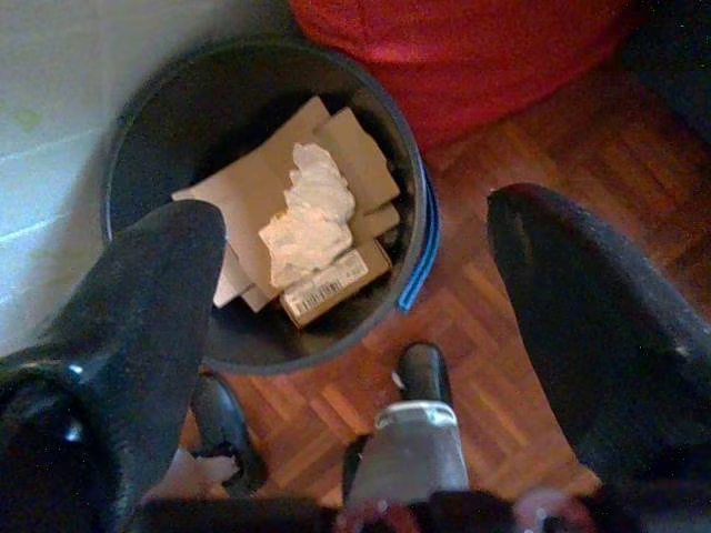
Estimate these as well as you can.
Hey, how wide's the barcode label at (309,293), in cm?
3.0
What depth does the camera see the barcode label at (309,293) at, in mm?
486
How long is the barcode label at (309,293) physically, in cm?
9.4
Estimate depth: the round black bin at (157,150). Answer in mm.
426
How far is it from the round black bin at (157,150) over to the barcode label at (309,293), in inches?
8.2
